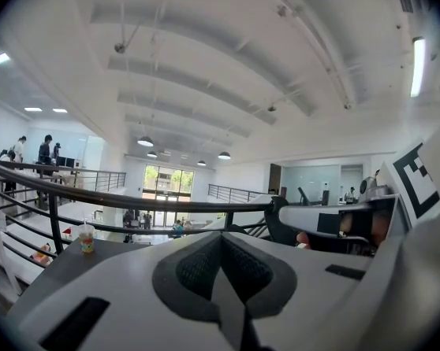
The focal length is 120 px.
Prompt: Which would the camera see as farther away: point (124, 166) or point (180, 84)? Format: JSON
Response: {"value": "point (124, 166)"}

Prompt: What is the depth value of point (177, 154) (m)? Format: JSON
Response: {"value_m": 6.61}

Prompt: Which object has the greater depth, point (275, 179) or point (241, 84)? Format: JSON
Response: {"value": "point (275, 179)"}

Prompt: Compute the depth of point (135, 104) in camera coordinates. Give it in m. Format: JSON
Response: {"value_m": 3.26}

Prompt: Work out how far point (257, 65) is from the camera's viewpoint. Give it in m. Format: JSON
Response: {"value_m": 1.90}

